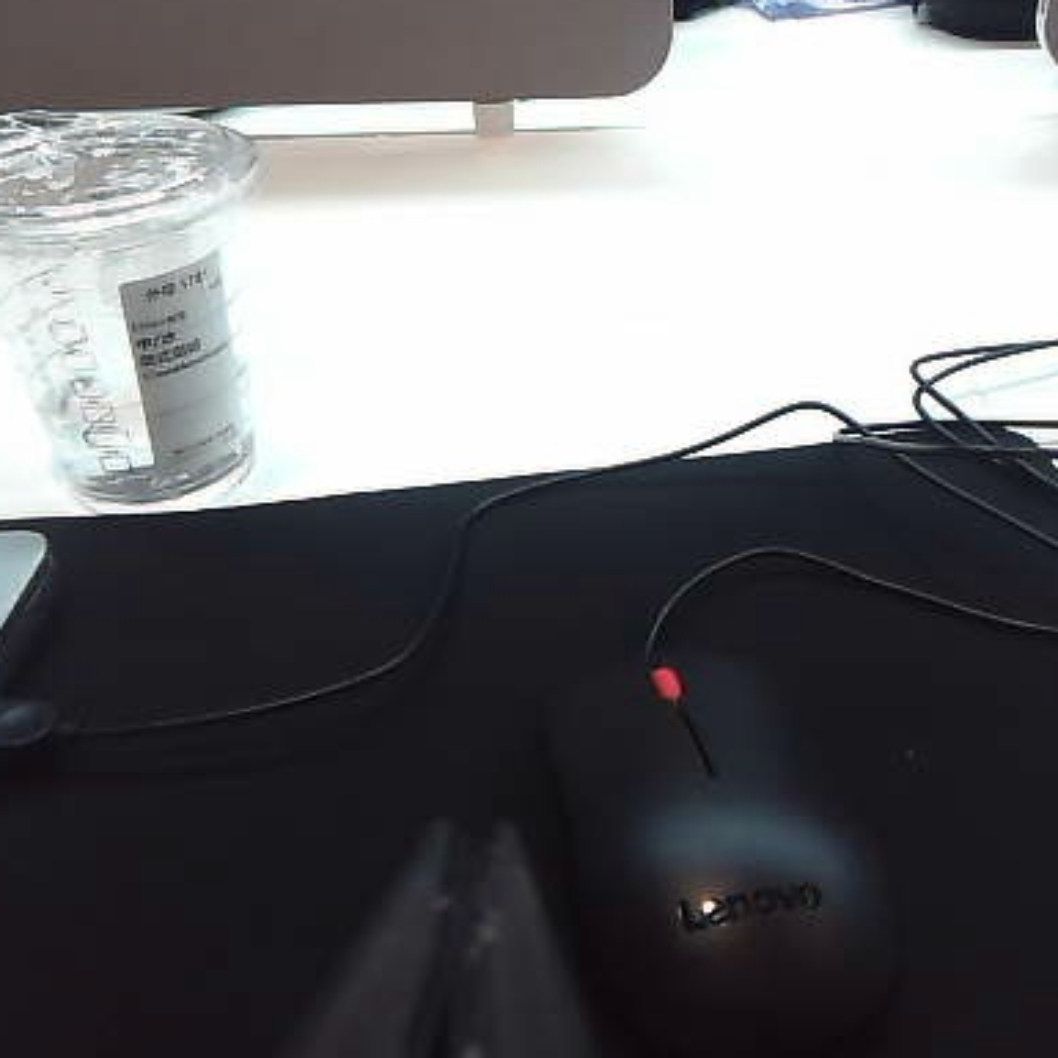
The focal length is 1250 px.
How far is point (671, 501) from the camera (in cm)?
38.3
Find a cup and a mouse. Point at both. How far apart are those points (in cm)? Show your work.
Cup: pixel (89, 221), depth ~ 33.9 cm
Mouse: pixel (729, 894), depth ~ 23.3 cm
Offset across the image ~ 21.3 cm
Depth offset = 33.9 - 23.3 = 10.6 cm
Straight-line distance = sqrt(offset across the image**2 + depth offset**2) = sqrt(21.3**2 + 10.6**2) = 23.8 cm
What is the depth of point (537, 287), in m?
0.53
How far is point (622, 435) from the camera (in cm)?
42.5
